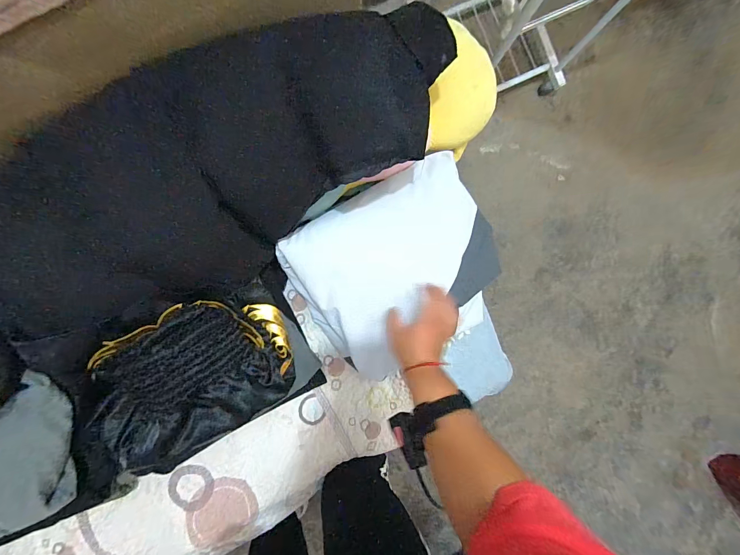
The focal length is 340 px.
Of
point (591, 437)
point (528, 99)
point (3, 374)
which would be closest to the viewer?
point (3, 374)

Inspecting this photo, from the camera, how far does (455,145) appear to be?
0.67 metres

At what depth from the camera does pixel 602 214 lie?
122.7 centimetres

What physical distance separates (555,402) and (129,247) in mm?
1398

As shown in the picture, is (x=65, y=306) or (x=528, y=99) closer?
(x=65, y=306)

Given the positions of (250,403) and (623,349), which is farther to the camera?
(623,349)

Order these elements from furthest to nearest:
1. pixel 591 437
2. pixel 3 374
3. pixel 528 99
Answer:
pixel 591 437
pixel 528 99
pixel 3 374

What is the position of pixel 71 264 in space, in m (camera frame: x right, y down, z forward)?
(-0.429, -0.019, 0.493)

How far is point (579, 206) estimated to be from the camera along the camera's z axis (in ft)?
4.16

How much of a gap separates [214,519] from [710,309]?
179.8 cm

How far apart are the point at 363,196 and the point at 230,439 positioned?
511 millimetres

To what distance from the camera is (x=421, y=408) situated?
1.483ft

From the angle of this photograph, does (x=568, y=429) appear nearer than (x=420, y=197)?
No

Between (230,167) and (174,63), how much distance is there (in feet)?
0.46

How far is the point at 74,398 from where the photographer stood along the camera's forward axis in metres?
0.52

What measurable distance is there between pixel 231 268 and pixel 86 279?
0.652 ft

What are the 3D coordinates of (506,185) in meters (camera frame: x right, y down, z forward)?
(0.457, -0.306, 1.148)

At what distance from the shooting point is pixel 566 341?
1.25 metres

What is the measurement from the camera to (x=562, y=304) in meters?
1.24

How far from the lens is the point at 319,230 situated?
1.830 feet

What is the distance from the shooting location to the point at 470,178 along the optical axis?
1.20 metres

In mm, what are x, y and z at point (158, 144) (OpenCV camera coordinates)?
(-298, -187, 484)

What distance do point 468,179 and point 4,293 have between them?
3.861ft
